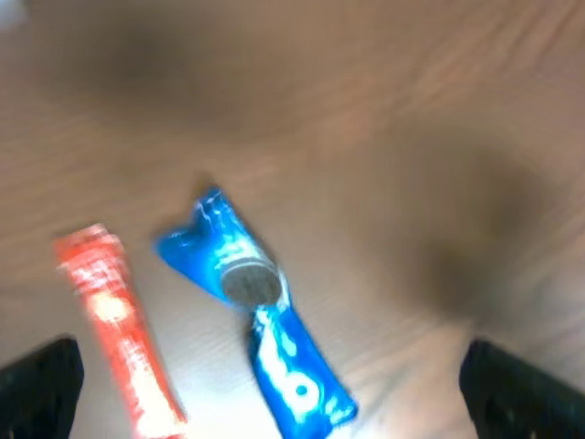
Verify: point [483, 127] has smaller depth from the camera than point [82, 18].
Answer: nope
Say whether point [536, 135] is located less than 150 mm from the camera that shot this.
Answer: nope
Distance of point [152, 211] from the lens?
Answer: 278 mm
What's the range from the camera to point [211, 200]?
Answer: 273 mm
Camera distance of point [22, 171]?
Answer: 258 mm
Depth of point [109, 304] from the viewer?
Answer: 257 mm
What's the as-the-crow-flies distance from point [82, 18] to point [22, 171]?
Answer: 118 mm
